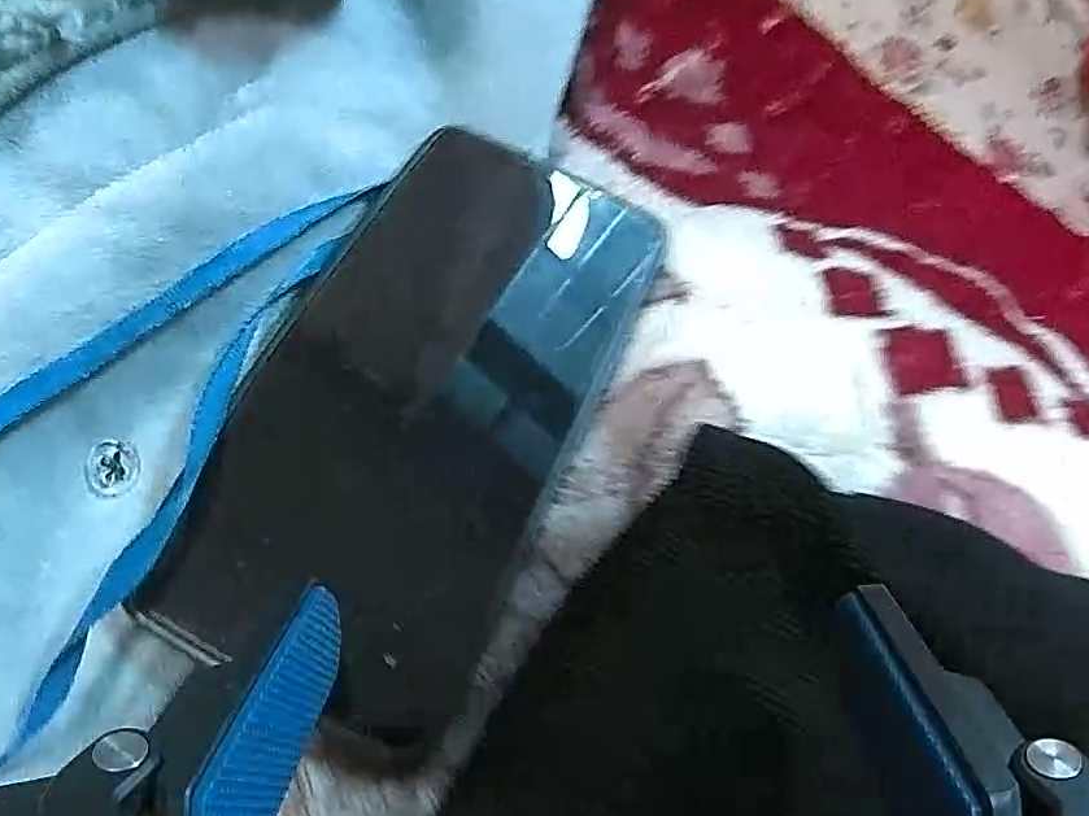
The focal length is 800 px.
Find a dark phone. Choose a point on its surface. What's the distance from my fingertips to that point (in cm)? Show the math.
Where the fingertips would meet: pixel (579, 611), depth: about 13.1 cm
Dark phone: pixel (392, 450), depth: about 17.8 cm
Forward = object depth - fingertip depth = 17.8 - 13.1 = 4.7 cm
Right of the fingertips: about -4.2 cm
Down from the fingertips: about -2.4 cm
Distance = sqrt(forward^2 + right^2 + down^2) = sqrt(4.7^2 + (-4.2)^2 + (-2.4)^2) = 6.7 cm
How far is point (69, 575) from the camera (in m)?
0.143
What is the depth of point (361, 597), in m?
0.161
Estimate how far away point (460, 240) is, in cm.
20.9
